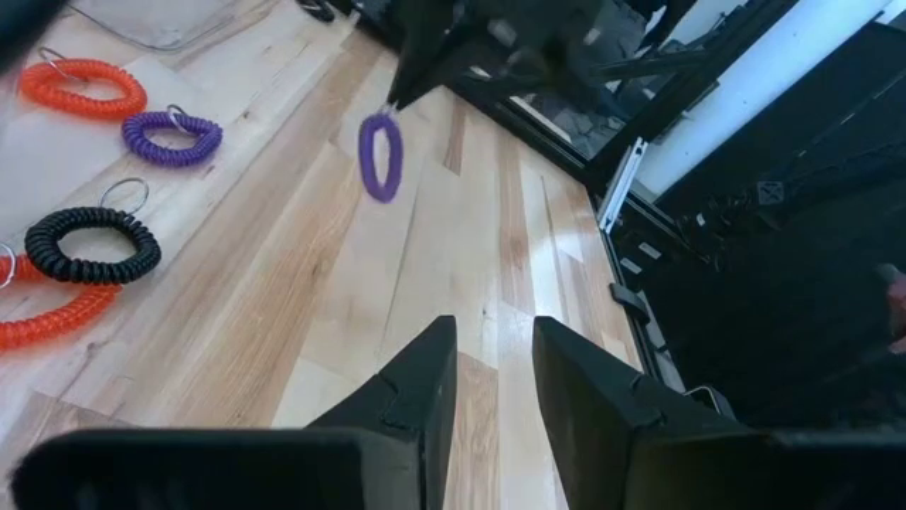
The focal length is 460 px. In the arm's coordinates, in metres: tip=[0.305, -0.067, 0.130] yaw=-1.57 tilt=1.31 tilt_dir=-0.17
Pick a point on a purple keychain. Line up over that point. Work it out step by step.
Purple keychain: pixel (146, 121)
Going straight down, the gripper lands: below the image
Offset right in the image ≈ -0.155 m
Offset up in the image ≈ 0.189 m
Image right, in the arm's axes = (cos(yaw), sin(yaw)) = (cos(-1.57), sin(-1.57)) = (0.001, -1.000)
Image up, in the arm's axes = (-sin(yaw), cos(yaw)) = (1.000, 0.001)
Move = offset right × image right + offset up × image up = -0.155 × (0.001, -1.000) + 0.189 × (1.000, 0.001) = (0.189, 0.155) m
New position = tip + move = (0.305, -0.067) + (0.189, 0.155) = (0.494, 0.088) m
Distance to move = √(0.189² + 0.155²) = 0.244 m
Lined up before moving (within 0.02 m)? 0.244 ≥ 0.02, so no
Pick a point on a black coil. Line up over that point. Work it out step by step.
Black coil: pixel (67, 269)
Going straight down, the gripper lands: below the image
Offset right in the image ≈ -0.123 m
Offset up in the image ≈ 0.065 m
Image right, in the arm's axes = (cos(yaw), sin(yaw)) = (cos(-1.57), sin(-1.57)) = (0.001, -1.000)
Image up, in the arm's axes = (-sin(yaw), cos(yaw)) = (1.000, 0.001)
Move = offset right × image right + offset up × image up = -0.123 × (0.001, -1.000) + 0.065 × (1.000, 0.001) = (0.065, 0.123) m
New position = tip + move = (0.305, -0.067) + (0.065, 0.123) = (0.370, 0.056) m
Distance to move = √(0.065² + 0.123²) = 0.139 m
Lined up before moving (within 0.02 m)? 0.139 ≥ 0.02, so no
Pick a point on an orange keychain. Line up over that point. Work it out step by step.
Orange keychain: pixel (43, 80)
Going straight down, the gripper lands: below the image
Offset right in the image ≈ -0.203 m
Offset up in the image ≈ 0.180 m
Image right, in the arm's axes = (cos(yaw), sin(yaw)) = (cos(-1.57), sin(-1.57)) = (0.001, -1.000)
Image up, in the arm's axes = (-sin(yaw), cos(yaw)) = (1.000, 0.001)
Move = offset right × image right + offset up × image up = -0.203 × (0.001, -1.000) + 0.180 × (1.000, 0.001) = (0.180, 0.203) m
New position = tip + move = (0.305, -0.067) + (0.180, 0.203) = (0.485, 0.136) m
Distance to move = √(0.180² + 0.203²) = 0.271 m
Lined up before moving (within 0.02 m)? 0.271 ≥ 0.02, so no
